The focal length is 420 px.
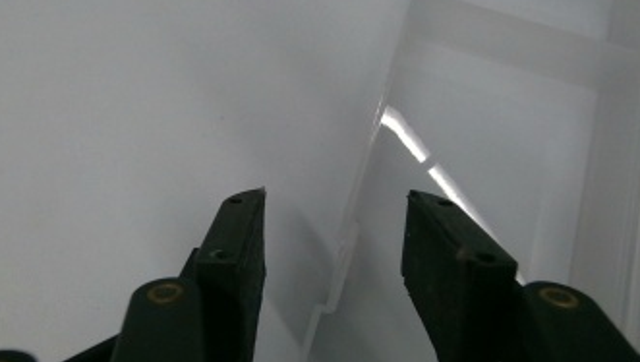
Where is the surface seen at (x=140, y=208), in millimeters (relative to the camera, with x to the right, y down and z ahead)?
(-54, 8, 123)

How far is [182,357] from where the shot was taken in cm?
5.2

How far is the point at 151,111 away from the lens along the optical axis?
0.436 feet

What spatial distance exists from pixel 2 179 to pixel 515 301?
142 mm

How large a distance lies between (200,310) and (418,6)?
131mm

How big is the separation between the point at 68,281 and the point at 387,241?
3.69 inches

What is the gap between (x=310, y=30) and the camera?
14.5 centimetres

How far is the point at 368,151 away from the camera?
133 millimetres

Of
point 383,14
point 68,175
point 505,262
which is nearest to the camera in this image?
point 505,262

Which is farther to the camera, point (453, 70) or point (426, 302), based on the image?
point (453, 70)

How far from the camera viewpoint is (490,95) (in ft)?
0.466

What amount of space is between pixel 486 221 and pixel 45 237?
0.433 feet

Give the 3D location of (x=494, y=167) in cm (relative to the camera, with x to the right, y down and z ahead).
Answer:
(5.4, -0.4, 13.5)

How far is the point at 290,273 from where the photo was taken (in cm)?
12.1

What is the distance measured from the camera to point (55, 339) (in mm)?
111

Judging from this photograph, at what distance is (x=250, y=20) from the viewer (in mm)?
145

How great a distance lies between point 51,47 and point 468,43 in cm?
14.2

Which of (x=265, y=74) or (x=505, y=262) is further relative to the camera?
(x=265, y=74)

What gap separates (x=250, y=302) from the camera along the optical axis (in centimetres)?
7.8

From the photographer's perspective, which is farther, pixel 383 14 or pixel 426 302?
pixel 383 14

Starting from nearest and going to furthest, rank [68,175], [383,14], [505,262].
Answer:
[505,262] < [68,175] < [383,14]

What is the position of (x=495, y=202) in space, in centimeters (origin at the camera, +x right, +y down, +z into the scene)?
(5.3, 0.7, 13.1)
